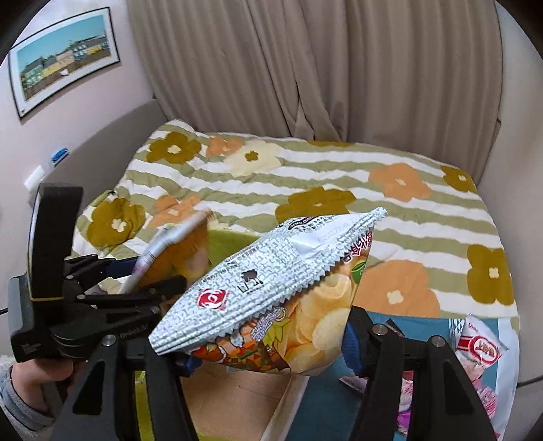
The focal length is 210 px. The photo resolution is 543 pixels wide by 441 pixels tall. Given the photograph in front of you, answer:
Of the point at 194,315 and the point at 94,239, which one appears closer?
the point at 194,315

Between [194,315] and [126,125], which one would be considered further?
[126,125]

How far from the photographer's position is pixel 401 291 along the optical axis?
0.47m

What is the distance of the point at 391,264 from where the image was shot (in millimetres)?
541

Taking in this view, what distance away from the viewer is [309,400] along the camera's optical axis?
0.689ft

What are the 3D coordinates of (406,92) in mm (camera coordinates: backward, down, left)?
(-770, -659, -673)

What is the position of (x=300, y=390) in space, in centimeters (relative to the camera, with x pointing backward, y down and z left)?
(-14.0, 14.7, -2.6)

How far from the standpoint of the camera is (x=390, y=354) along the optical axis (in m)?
0.06

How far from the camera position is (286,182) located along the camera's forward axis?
86.5cm

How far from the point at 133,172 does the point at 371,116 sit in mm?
1257

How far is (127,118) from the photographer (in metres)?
0.97

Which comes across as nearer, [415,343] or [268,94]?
[415,343]

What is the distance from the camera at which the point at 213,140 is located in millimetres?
1136

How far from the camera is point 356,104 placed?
37.43 inches

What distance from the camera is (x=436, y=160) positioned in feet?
3.14

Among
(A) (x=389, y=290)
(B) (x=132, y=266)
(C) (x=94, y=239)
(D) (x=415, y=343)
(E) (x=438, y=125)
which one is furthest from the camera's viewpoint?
(E) (x=438, y=125)

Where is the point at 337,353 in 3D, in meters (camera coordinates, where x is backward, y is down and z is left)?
(-0.079, 0.059, -0.030)

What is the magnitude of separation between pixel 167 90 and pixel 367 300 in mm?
1573

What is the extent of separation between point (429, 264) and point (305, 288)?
63.5cm

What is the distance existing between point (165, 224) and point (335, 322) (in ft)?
2.63

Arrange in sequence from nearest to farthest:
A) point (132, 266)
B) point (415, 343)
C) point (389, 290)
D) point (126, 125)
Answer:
point (415, 343) < point (132, 266) < point (389, 290) < point (126, 125)

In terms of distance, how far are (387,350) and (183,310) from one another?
79mm

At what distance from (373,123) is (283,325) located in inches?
46.78
